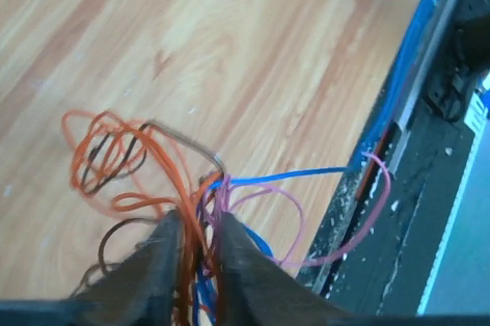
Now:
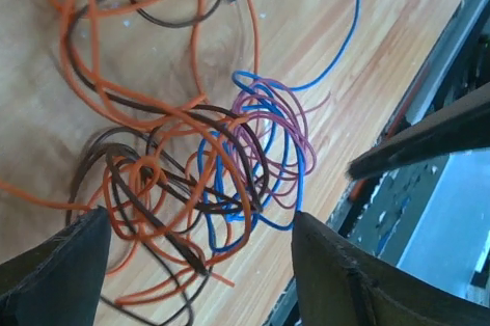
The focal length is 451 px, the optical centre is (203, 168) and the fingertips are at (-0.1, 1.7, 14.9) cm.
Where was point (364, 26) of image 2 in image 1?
[295, 77]
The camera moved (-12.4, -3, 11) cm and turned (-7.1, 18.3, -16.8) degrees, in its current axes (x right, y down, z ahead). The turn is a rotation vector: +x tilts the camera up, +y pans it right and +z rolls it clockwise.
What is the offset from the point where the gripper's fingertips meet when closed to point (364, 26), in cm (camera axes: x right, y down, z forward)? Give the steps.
Same point in image 1: (295, 77)
Lens distortion: small
With the camera's turn undone = (295, 77) rotated by (7.1, -18.3, 16.8) degrees = (183, 30)
Disparity in x = 183 − 364 = -181 px
Pixels from centre = 183 − 203 = -20 px
Depth = (focal length × move right − pixels from centre × move ahead) / disparity = (451 × (-12.4) − (-20) × 11) / (-181) = (-5592.4 − (-220)) / (-181) = -5372.4 / (-181) = 29.7 cm
Right of the camera = (x − centre x) × depth / focal length = (364 − 203) × 29.7 / 451 = 10.6 cm
Down from the camera = (y − centre y) × depth / focal length = (26 − 168) × 29.7 / 451 = -9.4 cm
Offset = (right, down, depth) − fingertips = (10.6, -9.4, 29.7) − (-0.1, 1.7, 14.9) = (10.7, -11.1, 14.8) cm
Between the fingers? no
